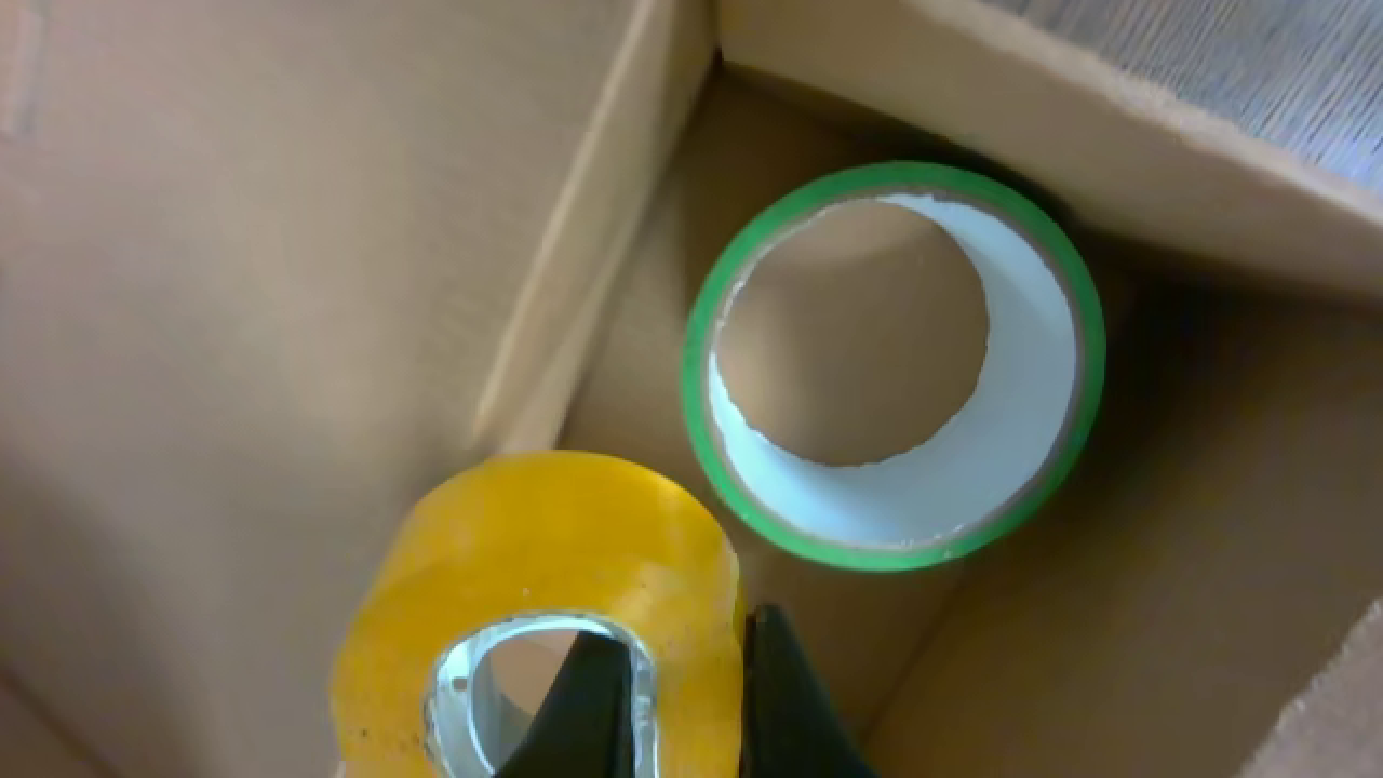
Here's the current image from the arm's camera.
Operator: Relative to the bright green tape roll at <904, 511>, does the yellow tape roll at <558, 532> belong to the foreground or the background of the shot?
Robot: The foreground
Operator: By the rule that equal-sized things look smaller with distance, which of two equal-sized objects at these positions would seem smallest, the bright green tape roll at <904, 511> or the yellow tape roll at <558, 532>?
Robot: The bright green tape roll
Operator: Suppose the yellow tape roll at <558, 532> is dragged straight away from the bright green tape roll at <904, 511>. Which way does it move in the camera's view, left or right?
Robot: Left
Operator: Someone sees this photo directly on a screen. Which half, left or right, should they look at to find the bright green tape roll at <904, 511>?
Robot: Right
